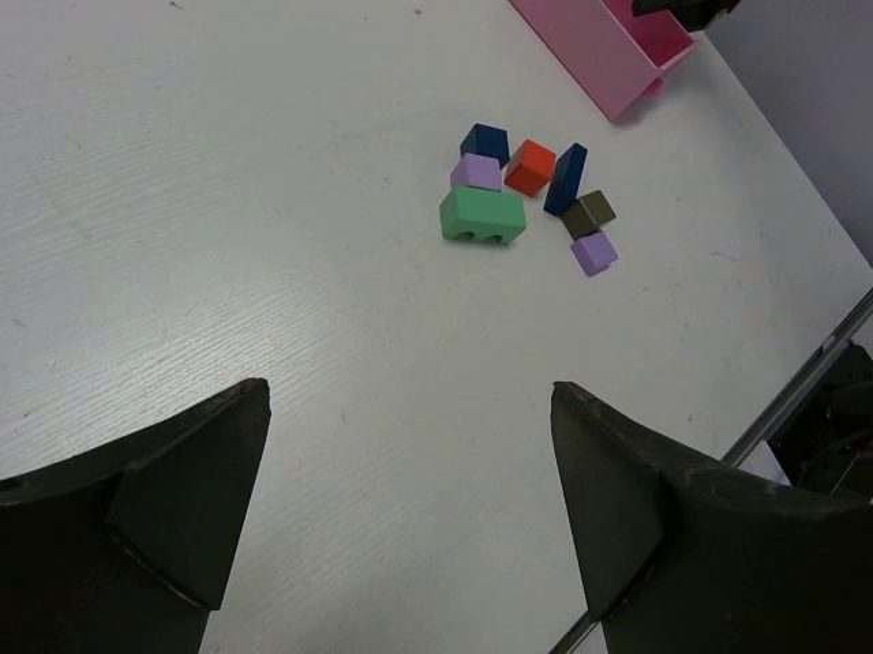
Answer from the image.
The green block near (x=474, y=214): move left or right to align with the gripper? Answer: left
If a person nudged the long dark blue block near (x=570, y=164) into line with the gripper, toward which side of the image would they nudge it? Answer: left
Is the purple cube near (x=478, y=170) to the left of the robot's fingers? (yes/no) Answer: no
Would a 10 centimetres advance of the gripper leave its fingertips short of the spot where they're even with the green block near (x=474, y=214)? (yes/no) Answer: yes
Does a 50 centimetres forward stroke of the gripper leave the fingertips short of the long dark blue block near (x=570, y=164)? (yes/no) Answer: no
